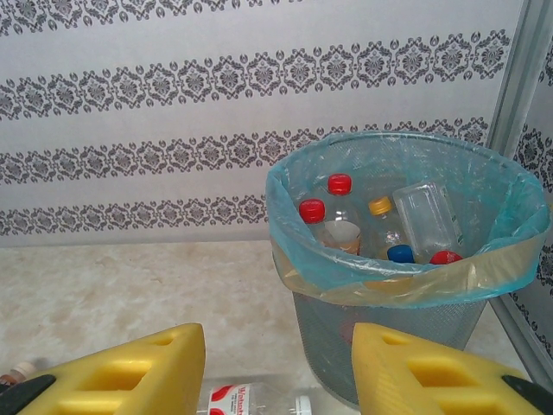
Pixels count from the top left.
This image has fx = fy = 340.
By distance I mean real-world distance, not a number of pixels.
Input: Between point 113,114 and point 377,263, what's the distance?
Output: 56.2 cm
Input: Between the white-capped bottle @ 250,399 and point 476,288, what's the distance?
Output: 29.2 cm
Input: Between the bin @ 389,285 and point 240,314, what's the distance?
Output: 38.4 cm
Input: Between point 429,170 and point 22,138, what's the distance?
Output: 73.1 cm
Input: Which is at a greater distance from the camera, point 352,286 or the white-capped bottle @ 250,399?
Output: the white-capped bottle @ 250,399
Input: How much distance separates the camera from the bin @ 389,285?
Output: 24.9 cm
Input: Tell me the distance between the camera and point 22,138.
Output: 65.4 cm
